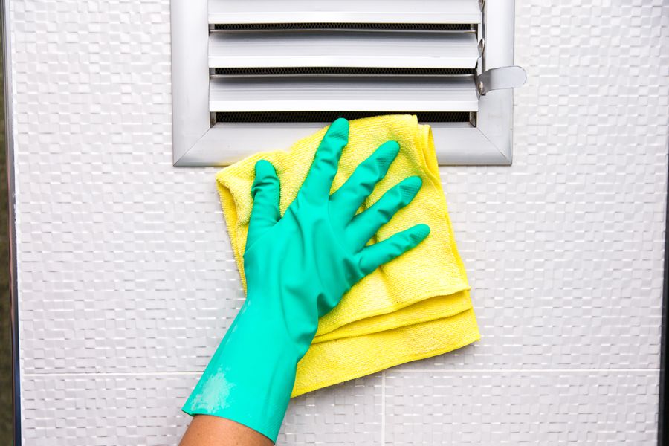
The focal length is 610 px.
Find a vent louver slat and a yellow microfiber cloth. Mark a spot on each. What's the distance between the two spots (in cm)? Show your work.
Vent louver slat: pixel (345, 50), depth ≈ 58.4 cm
Yellow microfiber cloth: pixel (390, 291), depth ≈ 59.6 cm
Difference in the image plane ≈ 23.9 cm
Depth difference = 59.6 - 58.4 = 1.2 cm
Straight-line distance = √(difference in the image plane² + depth difference²) = √(23.9² + 1.2²) = 23.9 cm
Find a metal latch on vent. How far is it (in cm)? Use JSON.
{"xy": [500, 79], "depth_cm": 56.0}
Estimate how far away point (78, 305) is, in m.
0.616
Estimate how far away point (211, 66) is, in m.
0.581
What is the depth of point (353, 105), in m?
0.587
